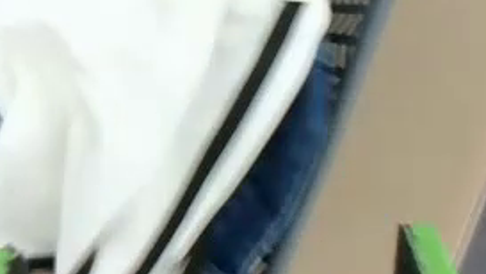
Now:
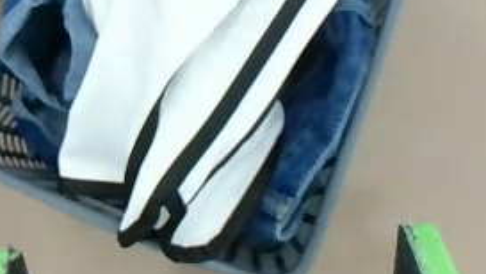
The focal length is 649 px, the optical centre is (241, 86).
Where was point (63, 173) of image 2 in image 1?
out of view
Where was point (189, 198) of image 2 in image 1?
out of view
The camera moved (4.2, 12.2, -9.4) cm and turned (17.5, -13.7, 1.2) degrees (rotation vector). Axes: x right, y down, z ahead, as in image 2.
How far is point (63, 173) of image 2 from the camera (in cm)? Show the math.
Match in image 1: out of view, so can't triangulate
Estimated depth: about 37.7 cm
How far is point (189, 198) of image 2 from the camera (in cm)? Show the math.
Match in image 1: out of view, so can't triangulate
Estimated depth: about 32.4 cm
